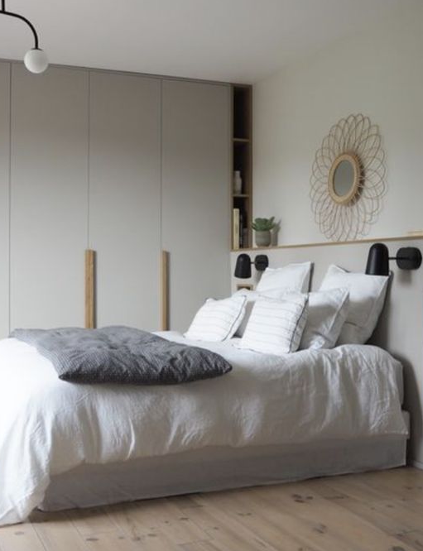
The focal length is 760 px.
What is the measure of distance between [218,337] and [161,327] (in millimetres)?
1523

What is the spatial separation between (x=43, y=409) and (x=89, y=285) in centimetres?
263

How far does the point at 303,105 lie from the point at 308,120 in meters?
0.14

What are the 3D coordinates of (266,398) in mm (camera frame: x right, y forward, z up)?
(254, 3496, -563)

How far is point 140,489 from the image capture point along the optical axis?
335 centimetres

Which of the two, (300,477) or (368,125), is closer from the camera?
(300,477)

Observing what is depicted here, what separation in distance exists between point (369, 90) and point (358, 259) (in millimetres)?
1127

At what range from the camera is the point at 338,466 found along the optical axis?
3738 mm

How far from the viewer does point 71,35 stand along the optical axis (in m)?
4.85

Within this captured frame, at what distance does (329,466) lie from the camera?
3.72m

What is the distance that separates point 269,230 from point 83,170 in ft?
4.82

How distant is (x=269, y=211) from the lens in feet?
19.4

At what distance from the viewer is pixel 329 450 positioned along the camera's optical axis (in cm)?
372

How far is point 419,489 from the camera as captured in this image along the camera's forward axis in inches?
136

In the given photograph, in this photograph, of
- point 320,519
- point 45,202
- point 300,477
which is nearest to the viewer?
point 320,519

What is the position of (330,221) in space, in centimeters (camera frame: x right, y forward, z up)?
(80, 508, 36)

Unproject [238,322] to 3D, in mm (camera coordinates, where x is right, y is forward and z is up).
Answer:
(158, 4379, -269)

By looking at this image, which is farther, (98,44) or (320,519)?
(98,44)

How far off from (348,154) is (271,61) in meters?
1.12

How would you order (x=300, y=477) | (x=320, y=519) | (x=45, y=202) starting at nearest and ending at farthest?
(x=320, y=519) < (x=300, y=477) < (x=45, y=202)

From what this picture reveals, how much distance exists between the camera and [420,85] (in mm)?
4211

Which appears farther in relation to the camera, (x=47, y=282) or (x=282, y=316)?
(x=47, y=282)

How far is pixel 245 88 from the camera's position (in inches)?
243
